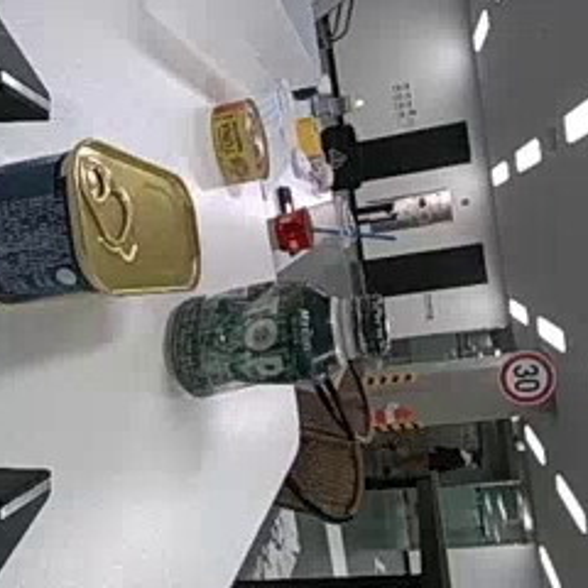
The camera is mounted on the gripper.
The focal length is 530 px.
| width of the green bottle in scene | 6 cm |
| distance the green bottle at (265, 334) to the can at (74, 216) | 15 cm |
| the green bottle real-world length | 13 cm |
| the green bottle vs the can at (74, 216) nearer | The can |
